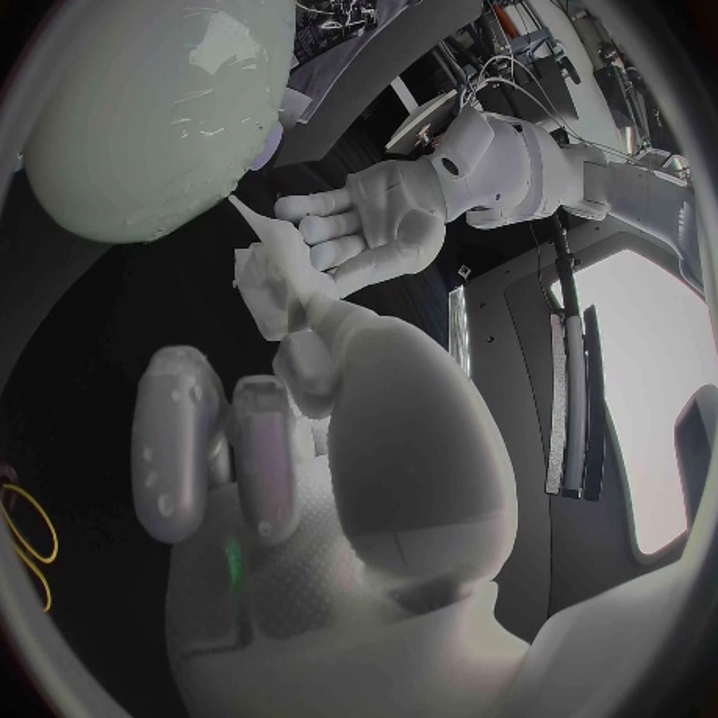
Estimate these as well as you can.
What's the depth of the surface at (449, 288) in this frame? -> Approx. 343.3 cm
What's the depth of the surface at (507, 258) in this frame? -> Approx. 274.6 cm
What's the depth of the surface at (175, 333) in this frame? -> Approx. 44.1 cm
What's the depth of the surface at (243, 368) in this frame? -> Approx. 59.5 cm
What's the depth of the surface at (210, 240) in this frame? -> Approx. 55.6 cm
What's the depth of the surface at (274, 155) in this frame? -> Approx. 30.6 cm
